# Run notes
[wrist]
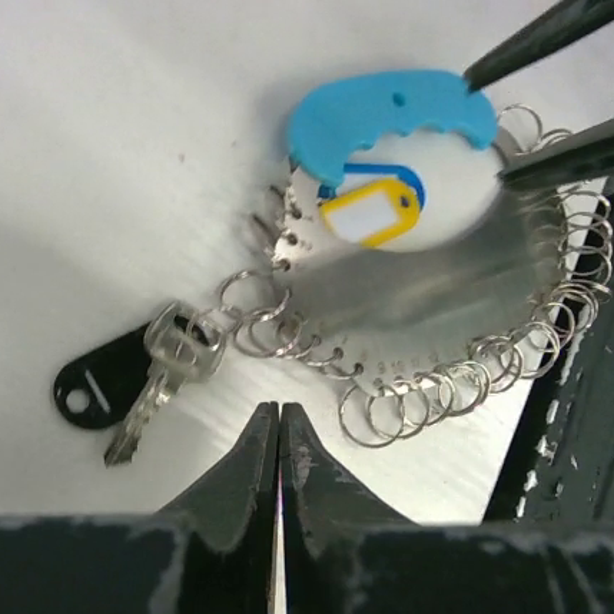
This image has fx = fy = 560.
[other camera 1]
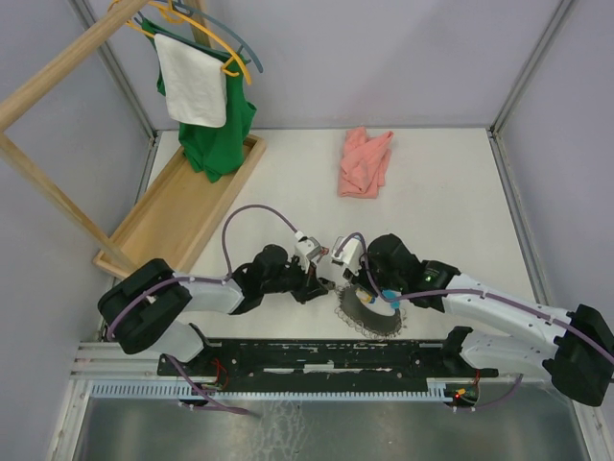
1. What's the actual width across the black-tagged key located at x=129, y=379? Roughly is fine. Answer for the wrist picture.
3 centimetres
